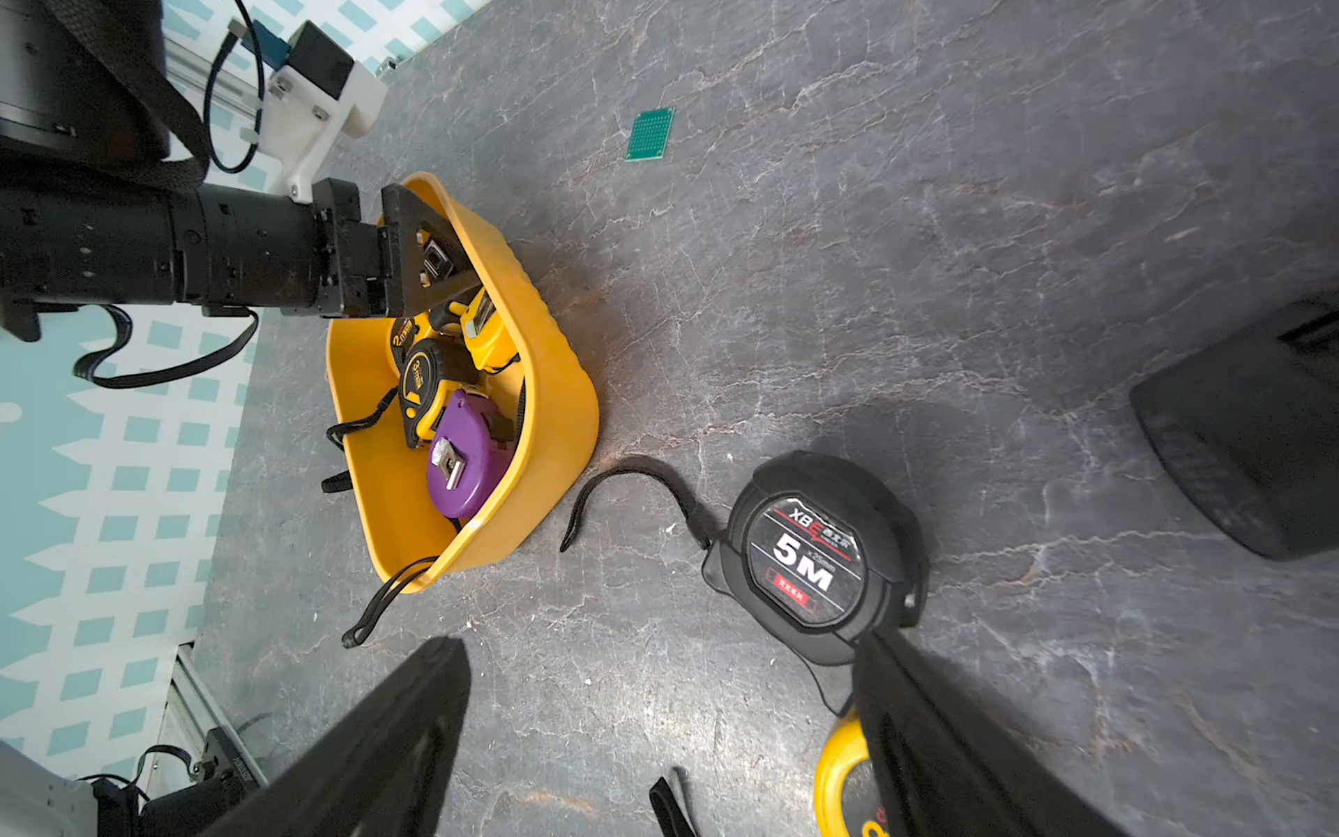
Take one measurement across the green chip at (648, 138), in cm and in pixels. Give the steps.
Actual span ≈ 3.1 cm
Opposite edges: (644, 160), (654, 110)
Span in pixels = √((654 − 644)² + (160 − 110)²) = 51 px
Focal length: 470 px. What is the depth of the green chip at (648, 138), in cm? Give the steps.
Depth = focal length × actual span / span in pixels = 470 × 3.1 / 51 = 28.6 cm
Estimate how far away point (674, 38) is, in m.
0.294
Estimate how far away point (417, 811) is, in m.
0.081
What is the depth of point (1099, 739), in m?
0.146
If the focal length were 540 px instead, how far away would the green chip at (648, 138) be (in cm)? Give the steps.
Depth = focal length × actual span / span in pixels = 540 × 3.1 / 51 = 32.8 cm
